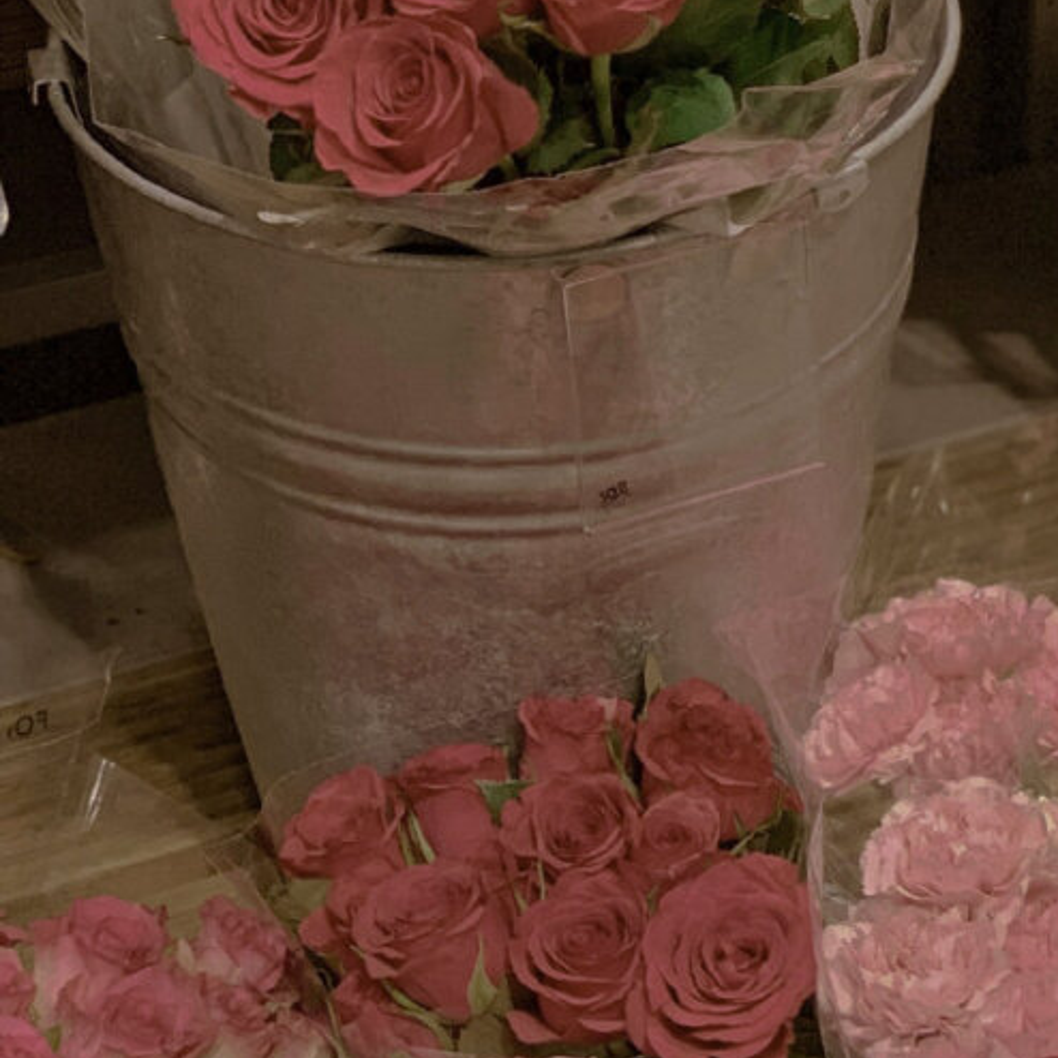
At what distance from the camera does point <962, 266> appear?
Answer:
74.1 inches
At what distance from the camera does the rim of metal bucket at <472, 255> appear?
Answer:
54.6 inches
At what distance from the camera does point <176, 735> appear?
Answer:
64.0 inches
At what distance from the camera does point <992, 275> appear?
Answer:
73.9 inches
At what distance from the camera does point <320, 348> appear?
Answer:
55.3 inches
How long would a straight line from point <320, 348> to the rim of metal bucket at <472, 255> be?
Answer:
2.2 inches
